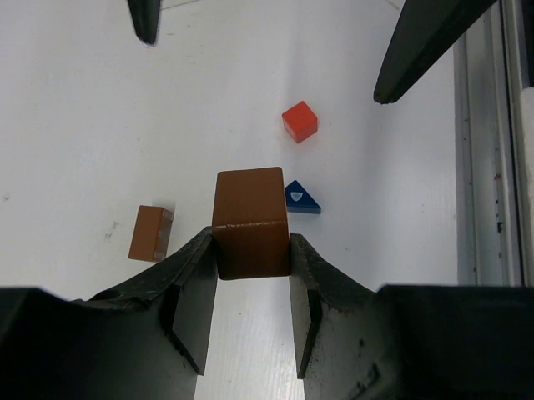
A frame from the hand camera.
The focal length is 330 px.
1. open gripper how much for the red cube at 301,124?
0.033 m
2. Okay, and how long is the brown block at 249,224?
0.047 m
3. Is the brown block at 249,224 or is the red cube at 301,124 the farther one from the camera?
The red cube
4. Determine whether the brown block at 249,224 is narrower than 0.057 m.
Yes
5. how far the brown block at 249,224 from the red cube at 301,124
0.253 m
